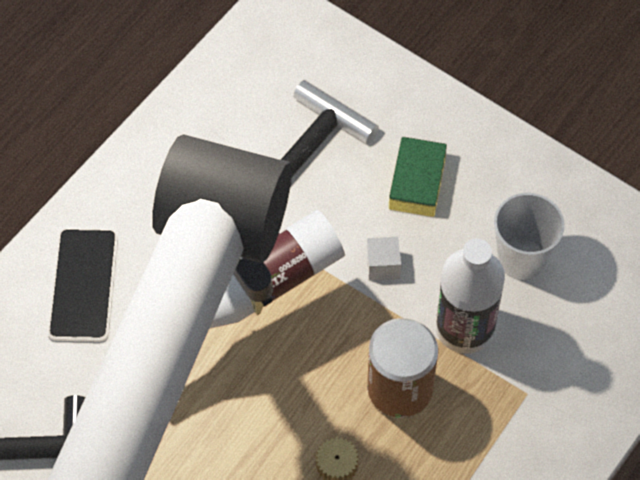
How far into the scene is the cup at (x=527, y=233), counting from the camera? No need to be exact. Answer in a sentence.
Answer:
Its depth is about 2.0 m.
How far into the scene is the bottle at (x=469, y=298), counting from the camera? No need to be exact. Answer in a sentence.
Answer:
Its depth is about 1.8 m.
How far into the scene is the can at (x=402, y=367), counting from the camera? No need to be exact. Answer in a sentence.
Answer:
Its depth is about 1.8 m.
How far into the scene is the sponge at (x=417, y=176), counting from the camera? No need to be exact. Answer in a sentence.
Answer:
Its depth is about 2.0 m.
How far into the scene is the spot at (x=535, y=266), counting from the camera? No need to be exact. Answer in a sentence.
Answer:
Its depth is about 1.9 m.
